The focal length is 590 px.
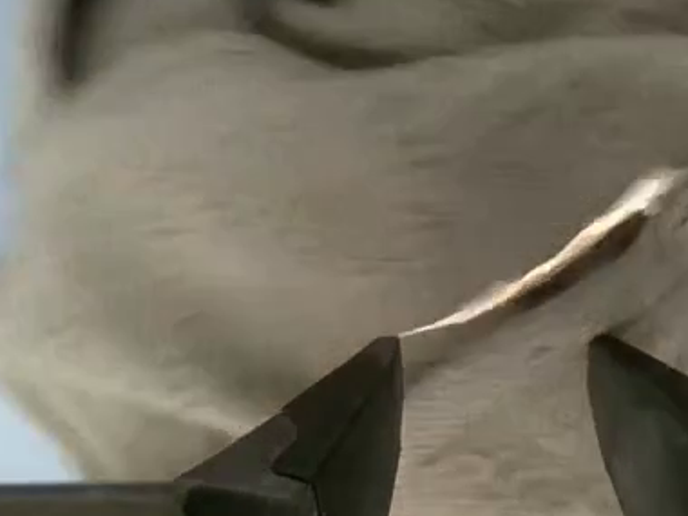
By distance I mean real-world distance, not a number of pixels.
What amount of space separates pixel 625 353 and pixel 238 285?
0.098 metres

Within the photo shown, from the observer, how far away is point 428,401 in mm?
126

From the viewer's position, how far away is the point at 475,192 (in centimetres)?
11.8

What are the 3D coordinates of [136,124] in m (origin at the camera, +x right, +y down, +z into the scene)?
(-0.052, -0.034, 0.160)

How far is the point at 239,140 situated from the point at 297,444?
93mm

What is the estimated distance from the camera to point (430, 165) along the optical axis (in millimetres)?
122

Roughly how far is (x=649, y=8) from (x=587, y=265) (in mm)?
50

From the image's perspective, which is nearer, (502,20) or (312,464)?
(312,464)

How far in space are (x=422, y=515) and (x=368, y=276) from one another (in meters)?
0.058

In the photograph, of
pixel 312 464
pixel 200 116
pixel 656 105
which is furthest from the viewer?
pixel 200 116

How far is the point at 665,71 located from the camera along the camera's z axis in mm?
98

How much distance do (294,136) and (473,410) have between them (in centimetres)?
7.3

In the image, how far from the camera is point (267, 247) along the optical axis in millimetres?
147

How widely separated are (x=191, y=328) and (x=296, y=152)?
0.208ft

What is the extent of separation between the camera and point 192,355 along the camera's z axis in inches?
6.89

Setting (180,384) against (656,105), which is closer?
(656,105)

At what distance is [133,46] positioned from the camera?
161 mm

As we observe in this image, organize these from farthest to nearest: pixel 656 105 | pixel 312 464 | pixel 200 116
pixel 200 116, pixel 656 105, pixel 312 464

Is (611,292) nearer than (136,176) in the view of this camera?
Yes

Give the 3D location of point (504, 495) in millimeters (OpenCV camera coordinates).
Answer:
(36, 53, 126)

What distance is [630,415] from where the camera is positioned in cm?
8.0

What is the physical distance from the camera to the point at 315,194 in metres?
0.137

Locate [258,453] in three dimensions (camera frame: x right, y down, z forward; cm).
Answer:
(-0.9, 2.2, 6.7)
